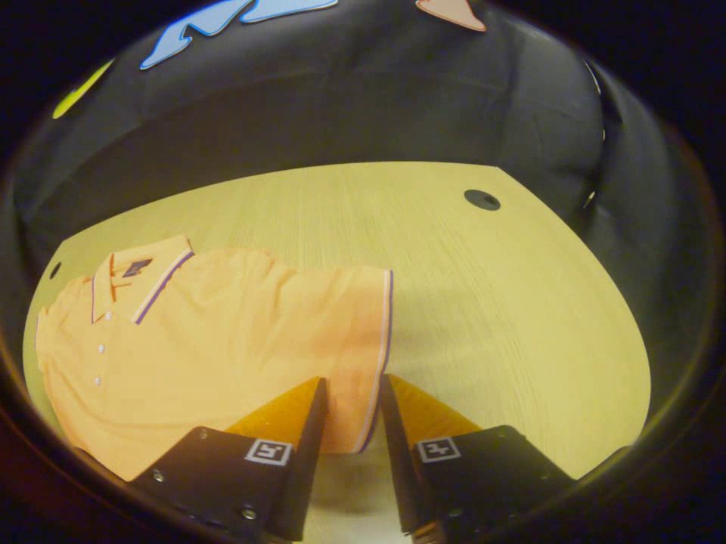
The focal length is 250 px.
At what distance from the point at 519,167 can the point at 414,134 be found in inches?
9.57

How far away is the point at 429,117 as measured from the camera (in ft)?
1.073

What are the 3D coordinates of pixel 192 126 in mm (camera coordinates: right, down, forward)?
(-276, -277, 253)

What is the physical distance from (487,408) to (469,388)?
0.021 meters

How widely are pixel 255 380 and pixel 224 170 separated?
15.66 inches

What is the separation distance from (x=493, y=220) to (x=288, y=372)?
0.291 meters

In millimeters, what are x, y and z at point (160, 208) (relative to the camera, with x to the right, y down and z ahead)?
(-372, -137, 318)

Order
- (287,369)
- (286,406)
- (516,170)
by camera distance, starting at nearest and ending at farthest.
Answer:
1. (286,406)
2. (287,369)
3. (516,170)

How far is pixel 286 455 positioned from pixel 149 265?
28.5 centimetres

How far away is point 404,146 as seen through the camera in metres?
0.376

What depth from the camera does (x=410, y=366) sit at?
14.6 cm

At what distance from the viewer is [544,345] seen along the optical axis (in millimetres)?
147

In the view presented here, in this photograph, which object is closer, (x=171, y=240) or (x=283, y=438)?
(x=283, y=438)

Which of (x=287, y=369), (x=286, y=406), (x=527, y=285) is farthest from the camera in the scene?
(x=527, y=285)

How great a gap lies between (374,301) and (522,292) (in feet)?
0.453

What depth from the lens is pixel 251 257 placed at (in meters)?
0.222

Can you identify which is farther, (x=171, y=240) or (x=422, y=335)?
(x=171, y=240)

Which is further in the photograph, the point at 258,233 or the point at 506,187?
the point at 506,187

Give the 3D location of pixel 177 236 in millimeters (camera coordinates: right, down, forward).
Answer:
(-237, -55, 242)

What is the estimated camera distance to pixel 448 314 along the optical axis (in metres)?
0.175

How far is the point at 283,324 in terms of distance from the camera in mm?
170

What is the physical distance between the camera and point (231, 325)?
16.6cm

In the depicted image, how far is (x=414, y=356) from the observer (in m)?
0.151
